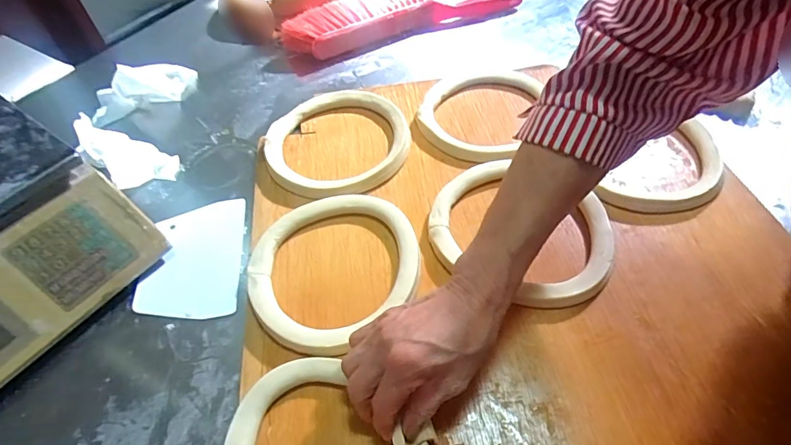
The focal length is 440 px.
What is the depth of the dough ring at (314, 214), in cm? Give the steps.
Edges: (246, 271), (419, 271)
Physical size: about 17.2 cm
Size in pixels = 419 - 246 = 173 px
Distance = focal length * physical size / size in pixels = 440 * 17.2 / 173 = 43.7 cm
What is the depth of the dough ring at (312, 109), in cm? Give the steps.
Edges: (262, 145), (411, 144)
Physical size: about 18.5 cm
Size in pixels = sqrt((411 - 262)^2 + (145 - 144)^2) = 149 px
Distance = focal length * physical size / size in pixels = 440 * 18.5 / 149 = 54.6 cm
